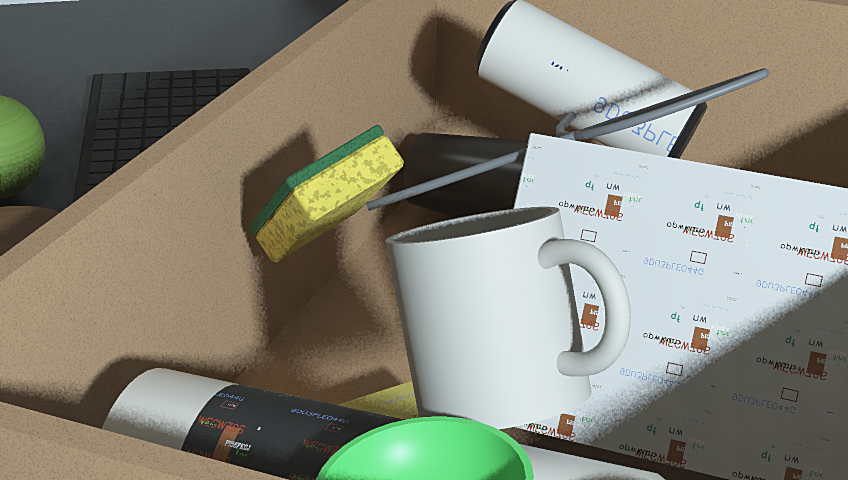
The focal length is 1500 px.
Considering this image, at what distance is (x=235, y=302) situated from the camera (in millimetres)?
848

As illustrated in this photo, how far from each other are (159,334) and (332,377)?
5.24 inches

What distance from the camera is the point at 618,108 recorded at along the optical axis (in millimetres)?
869

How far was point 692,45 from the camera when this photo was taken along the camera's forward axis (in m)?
1.000

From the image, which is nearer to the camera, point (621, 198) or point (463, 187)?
point (621, 198)

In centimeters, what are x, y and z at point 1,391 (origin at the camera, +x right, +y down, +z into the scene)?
(-18.3, 6.6, 65.0)

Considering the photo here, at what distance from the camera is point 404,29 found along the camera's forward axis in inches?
39.77

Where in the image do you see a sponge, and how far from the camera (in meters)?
(325, 193), 0.742 meters

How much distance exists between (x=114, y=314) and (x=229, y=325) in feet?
0.419

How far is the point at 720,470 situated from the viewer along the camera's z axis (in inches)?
29.05

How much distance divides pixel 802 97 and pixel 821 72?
0.071 ft

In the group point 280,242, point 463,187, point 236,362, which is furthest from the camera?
point 463,187

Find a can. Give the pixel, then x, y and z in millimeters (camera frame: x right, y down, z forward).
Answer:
(581,79), at (92, -94, 873)

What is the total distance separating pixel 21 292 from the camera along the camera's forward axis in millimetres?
649

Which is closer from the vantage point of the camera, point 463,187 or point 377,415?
point 377,415

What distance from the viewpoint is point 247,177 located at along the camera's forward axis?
0.832m

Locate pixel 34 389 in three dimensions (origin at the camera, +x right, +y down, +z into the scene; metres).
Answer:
(-0.175, 0.067, 0.673)

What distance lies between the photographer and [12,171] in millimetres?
1038

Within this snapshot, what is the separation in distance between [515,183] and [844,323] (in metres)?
0.300
